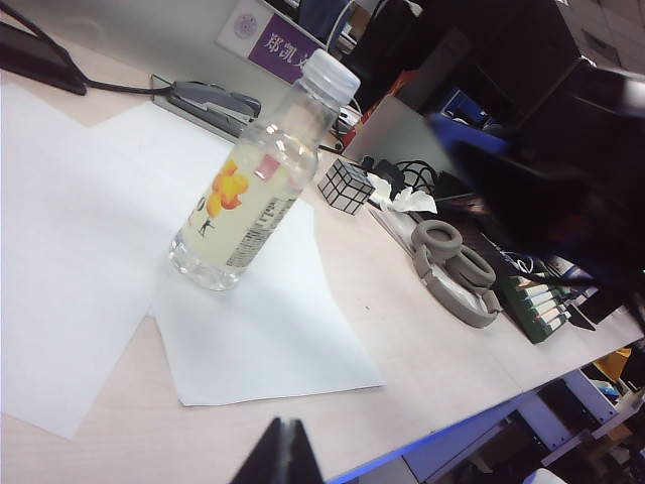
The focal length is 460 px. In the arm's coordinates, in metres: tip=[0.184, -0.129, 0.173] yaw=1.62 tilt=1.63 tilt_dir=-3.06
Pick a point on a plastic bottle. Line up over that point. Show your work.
Plastic bottle: at (265, 171)
Going straight down, the gripper lands: below the image
Error right in the image ≈ -0.024 m
Error up in the image ≈ 0.239 m
Image right, in the arm's axes = (cos(yaw), sin(yaw)) = (cos(1.62), sin(1.62)) = (-0.049, 0.999)
Image up, in the arm's axes = (-sin(yaw), cos(yaw)) = (-0.999, -0.049)
Move = error right × image right + error up × image up = -0.024 × (-0.049, 0.999) + 0.239 × (-0.999, -0.049) = (-0.238, -0.036) m
Target = tip + move = (0.184, -0.129) + (-0.238, -0.036) = (-0.054, -0.165) m
Distance to move = √((-0.238)² + (-0.036)²) = 0.241 m
Already lined up (within 0.02 m)? 0.241 ≥ 0.02, so no
